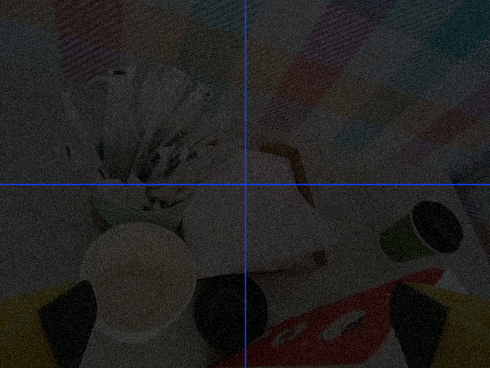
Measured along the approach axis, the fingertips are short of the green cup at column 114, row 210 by 16.3 cm.
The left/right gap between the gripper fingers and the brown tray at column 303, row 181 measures 10.5 cm to the right.
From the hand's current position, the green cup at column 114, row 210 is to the left.
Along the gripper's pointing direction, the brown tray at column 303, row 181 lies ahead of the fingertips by 38.7 cm.
